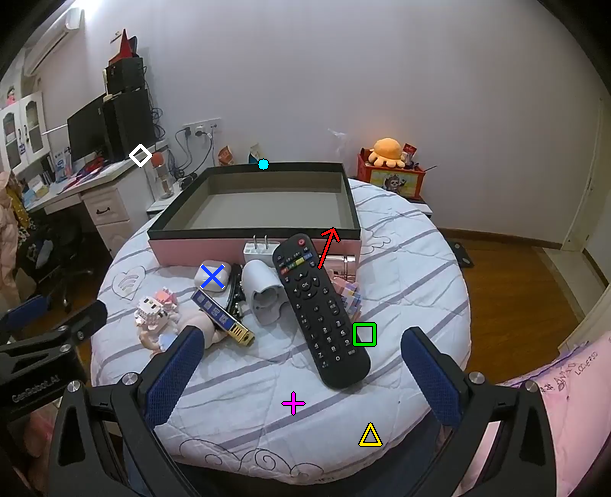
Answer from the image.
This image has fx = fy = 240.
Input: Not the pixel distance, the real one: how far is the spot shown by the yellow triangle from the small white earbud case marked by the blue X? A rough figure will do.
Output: 23 cm.
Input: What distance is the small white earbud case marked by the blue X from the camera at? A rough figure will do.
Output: 27 cm.
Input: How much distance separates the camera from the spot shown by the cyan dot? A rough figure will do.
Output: 43 cm.
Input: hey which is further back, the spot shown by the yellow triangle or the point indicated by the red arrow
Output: The point indicated by the red arrow.
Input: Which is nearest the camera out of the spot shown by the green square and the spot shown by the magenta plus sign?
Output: The spot shown by the magenta plus sign.
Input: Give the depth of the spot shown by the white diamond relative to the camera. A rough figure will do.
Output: 92 cm.
